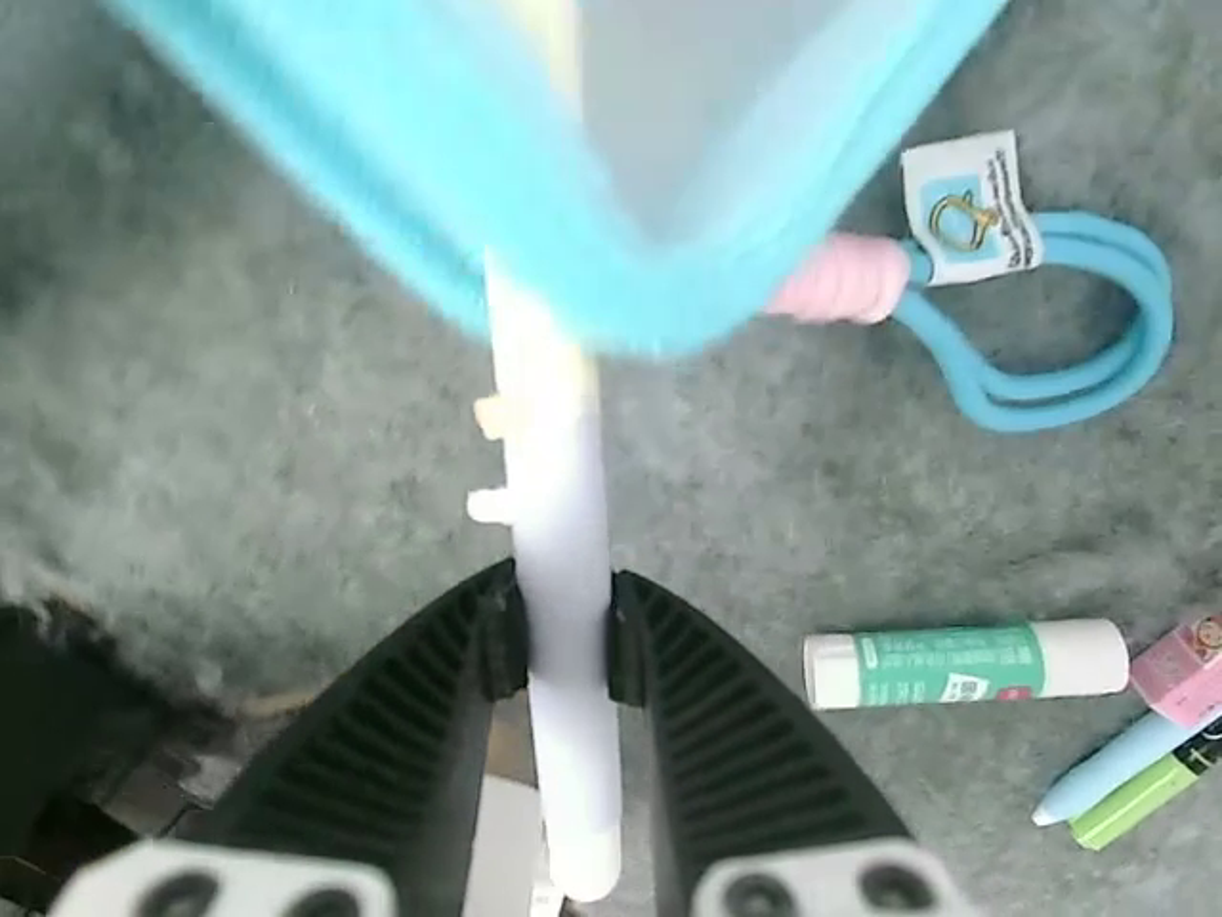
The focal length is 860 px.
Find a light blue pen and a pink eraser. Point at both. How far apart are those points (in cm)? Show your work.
Light blue pen: at (1152, 736), depth ≈ 24.6 cm
Pink eraser: at (1177, 673), depth ≈ 23.1 cm
Difference in the image plane ≈ 2.2 cm
Depth difference = 24.6 - 23.1 = 1.5 cm
Distance = √(difference in the image plane² + depth difference²) = √(2.2² + 1.5²) = 2.7 cm
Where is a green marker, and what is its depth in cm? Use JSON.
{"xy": [1114, 816], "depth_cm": 25.8}
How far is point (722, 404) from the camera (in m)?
0.21
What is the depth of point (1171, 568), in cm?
23.0
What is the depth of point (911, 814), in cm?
27.3
